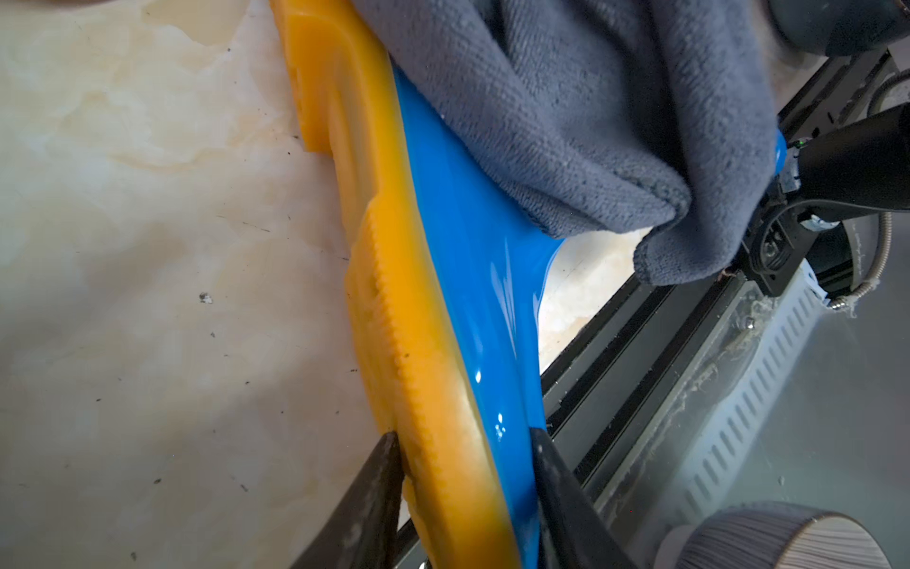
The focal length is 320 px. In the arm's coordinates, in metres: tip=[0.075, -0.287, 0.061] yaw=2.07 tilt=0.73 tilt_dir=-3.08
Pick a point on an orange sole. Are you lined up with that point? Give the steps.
Orange sole: at (394, 295)
Spot straight below the gripper: (458, 453)
Gap right in the image ≈ -0.025 m
Gap up in the image ≈ 0.041 m
Image right, in the arm's axes = (cos(yaw), sin(yaw)) = (cos(2.07), sin(2.07)) = (-0.479, 0.878)
Image up, in the arm's axes = (-sin(yaw), cos(yaw)) = (-0.878, -0.479)
Move = gap right × image right + gap up × image up = -0.025 × (-0.479, 0.878) + 0.041 × (-0.878, -0.479) = (-0.024, -0.042) m
Target = tip + move = (0.075, -0.287) + (-0.024, -0.042) = (0.051, -0.329) m
Length of the move = √((-0.024)² + (-0.042)²) = 0.048 m
Lined up (within 0.02 m)? 0.048 ≥ 0.02, so no
